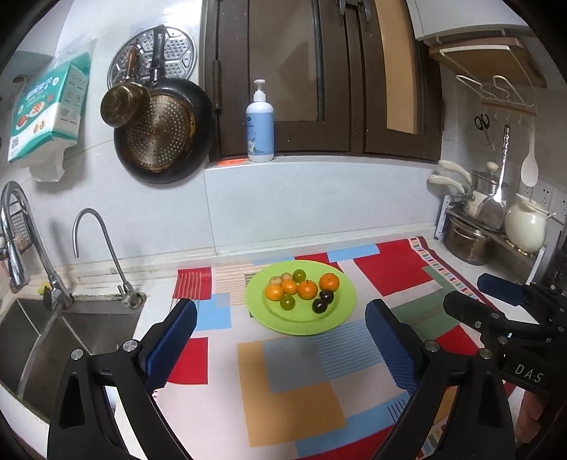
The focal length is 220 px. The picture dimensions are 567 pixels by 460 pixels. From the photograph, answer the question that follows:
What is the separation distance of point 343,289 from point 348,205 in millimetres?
223

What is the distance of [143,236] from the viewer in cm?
45.4

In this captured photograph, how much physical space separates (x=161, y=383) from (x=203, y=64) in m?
0.548

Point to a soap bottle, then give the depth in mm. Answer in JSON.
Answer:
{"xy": [260, 124], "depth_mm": 405}

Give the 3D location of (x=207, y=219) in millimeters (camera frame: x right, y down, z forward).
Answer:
(-168, -48, 473)

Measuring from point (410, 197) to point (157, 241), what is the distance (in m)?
0.706

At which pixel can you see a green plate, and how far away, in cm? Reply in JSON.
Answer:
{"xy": [341, 311], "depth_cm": 37.5}

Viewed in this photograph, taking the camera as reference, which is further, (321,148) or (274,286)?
(321,148)

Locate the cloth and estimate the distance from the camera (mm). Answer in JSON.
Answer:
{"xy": [301, 388], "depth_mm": 258}

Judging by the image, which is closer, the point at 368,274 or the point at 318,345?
the point at 318,345

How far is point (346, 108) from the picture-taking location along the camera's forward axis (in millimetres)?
476

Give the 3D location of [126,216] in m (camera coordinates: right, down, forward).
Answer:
(-0.368, -0.056, 0.421)

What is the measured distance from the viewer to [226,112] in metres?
0.431

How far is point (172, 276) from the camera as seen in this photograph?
49.6cm

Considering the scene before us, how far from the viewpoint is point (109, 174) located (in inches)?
14.37

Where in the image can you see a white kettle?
(525, 226)

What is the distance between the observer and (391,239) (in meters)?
0.594

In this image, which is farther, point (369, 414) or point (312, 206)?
point (312, 206)

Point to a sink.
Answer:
(38, 336)

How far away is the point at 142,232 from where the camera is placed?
44.9 cm

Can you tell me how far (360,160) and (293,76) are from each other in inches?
10.93

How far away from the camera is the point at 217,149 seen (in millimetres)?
466
